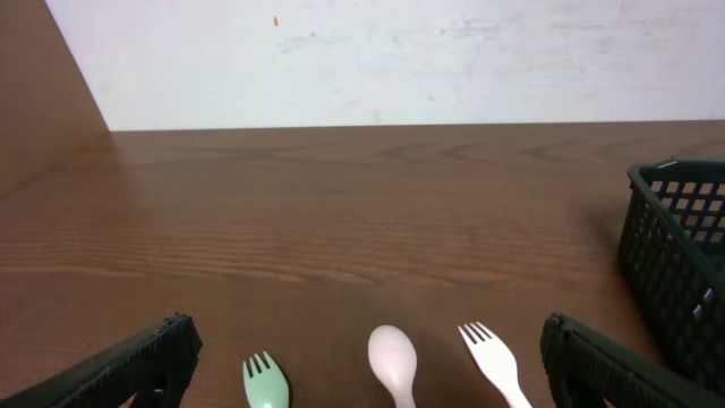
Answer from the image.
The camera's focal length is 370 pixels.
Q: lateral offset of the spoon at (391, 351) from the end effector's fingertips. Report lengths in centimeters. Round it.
2 centimeters right.
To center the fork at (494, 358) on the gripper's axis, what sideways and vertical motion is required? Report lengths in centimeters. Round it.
Shift 9 centimeters right and 14 centimeters down.
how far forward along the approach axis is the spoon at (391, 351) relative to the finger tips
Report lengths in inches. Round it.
The spoon at (391, 351): 5 inches.
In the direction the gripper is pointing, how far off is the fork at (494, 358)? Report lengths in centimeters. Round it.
That'd be 11 centimeters.
